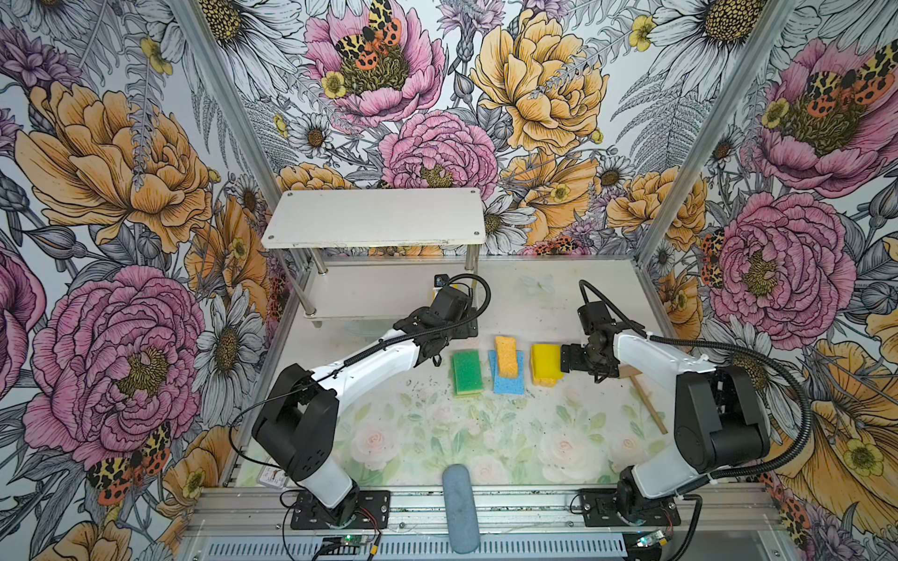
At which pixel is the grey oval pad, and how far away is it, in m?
(457, 485), 0.757 m
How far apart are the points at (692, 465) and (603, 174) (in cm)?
82.0
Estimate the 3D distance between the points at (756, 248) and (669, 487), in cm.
58.0
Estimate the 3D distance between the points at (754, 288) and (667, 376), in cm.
47.5
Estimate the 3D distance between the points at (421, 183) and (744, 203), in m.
0.831
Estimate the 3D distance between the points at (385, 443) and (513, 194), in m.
0.785
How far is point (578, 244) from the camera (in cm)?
125.9
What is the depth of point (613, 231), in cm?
121.2
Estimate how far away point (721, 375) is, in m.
0.500
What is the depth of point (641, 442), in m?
0.848
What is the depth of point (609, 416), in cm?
88.1
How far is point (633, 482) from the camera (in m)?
0.661
